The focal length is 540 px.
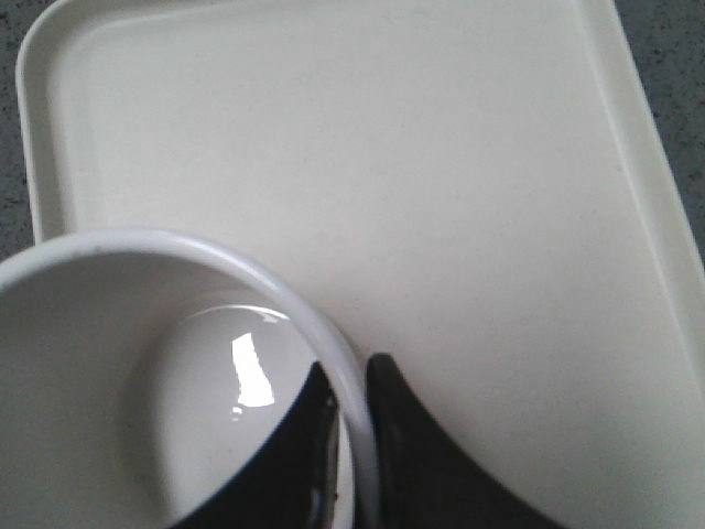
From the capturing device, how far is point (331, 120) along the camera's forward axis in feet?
0.67

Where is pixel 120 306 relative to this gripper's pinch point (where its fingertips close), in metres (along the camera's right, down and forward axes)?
(-0.063, -0.018, 0.026)

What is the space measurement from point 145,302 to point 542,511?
14.4cm

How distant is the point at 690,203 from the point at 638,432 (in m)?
0.09

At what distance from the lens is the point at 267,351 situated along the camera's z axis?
17.8 cm

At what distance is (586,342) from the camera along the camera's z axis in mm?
193

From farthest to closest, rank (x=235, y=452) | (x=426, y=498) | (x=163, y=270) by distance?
(x=235, y=452) → (x=163, y=270) → (x=426, y=498)

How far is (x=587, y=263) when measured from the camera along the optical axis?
0.20 m

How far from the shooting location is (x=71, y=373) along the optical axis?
14.3 cm

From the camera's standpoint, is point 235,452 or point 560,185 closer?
point 235,452

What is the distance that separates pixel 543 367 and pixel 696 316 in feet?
0.19

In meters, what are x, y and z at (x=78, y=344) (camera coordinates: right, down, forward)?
(-0.069, 0.024, 0.140)

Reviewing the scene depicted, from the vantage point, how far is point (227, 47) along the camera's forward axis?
207 mm

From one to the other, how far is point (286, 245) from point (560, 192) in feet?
0.34

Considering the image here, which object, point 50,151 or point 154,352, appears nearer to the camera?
point 154,352

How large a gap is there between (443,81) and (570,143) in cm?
5.3

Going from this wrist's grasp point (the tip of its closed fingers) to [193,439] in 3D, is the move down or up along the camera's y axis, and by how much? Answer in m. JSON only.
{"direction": "down", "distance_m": 0.027}

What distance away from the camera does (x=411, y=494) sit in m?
0.07

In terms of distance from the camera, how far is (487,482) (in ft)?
0.22

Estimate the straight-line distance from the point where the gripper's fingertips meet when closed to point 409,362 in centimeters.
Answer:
7.5

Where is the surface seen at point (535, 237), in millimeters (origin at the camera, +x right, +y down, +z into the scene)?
(68, -5, 199)

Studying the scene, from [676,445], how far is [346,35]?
18.9cm

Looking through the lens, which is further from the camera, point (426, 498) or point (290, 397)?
point (290, 397)

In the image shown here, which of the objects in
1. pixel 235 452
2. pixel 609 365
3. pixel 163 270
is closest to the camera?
pixel 163 270

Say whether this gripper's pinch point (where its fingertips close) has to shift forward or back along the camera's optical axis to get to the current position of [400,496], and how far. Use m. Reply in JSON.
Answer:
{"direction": "back", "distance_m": 0.050}

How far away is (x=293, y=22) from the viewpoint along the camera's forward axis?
21.0cm

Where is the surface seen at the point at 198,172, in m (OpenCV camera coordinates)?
(-0.055, -0.029, 0.198)
